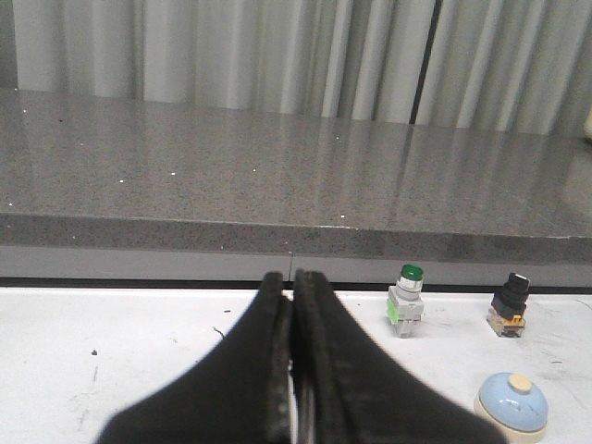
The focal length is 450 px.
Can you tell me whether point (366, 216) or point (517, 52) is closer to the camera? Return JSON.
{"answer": "point (366, 216)"}
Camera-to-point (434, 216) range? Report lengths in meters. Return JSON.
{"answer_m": 0.625}
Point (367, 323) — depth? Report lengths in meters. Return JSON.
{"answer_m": 0.547}
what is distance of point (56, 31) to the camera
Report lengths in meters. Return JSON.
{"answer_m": 1.035}
